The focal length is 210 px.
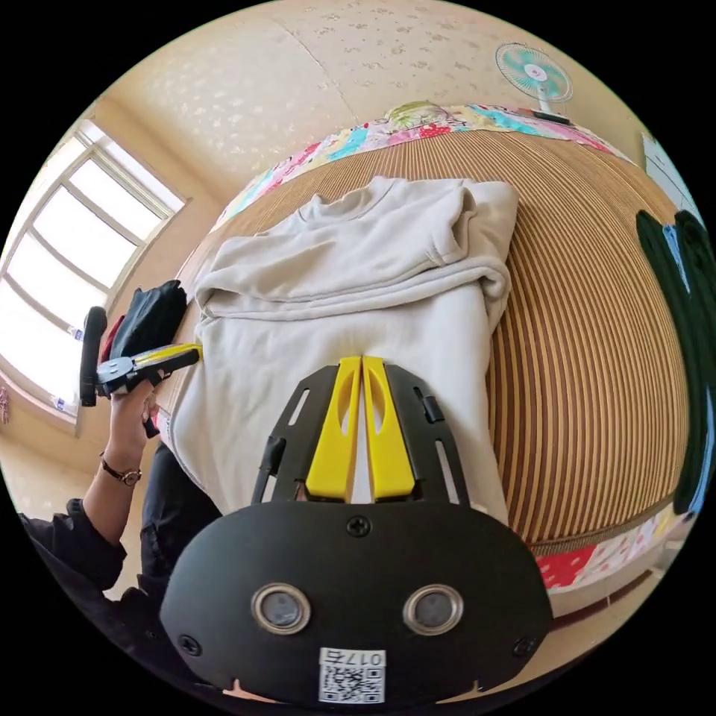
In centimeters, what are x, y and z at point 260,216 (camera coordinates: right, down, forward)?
(-34.7, -52.5, 58.1)

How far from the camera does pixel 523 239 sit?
17.6cm

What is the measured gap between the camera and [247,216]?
0.673 m

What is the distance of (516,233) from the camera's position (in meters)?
0.183

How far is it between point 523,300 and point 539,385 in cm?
8.7

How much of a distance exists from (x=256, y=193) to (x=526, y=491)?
5.022ft

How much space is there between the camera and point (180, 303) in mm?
542

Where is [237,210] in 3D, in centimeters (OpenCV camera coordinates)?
(-70.0, -89.1, 88.8)

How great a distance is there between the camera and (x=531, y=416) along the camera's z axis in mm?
128

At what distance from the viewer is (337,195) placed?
0.394 metres

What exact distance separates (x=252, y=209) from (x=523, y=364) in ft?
3.499

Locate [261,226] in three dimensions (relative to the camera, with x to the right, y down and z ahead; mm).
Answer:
(-302, -430, 523)

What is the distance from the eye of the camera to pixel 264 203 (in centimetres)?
64.8

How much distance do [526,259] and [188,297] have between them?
0.952 metres

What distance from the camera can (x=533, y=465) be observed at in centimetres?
11.4

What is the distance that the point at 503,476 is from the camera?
0.122m

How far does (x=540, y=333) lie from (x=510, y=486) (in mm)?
134
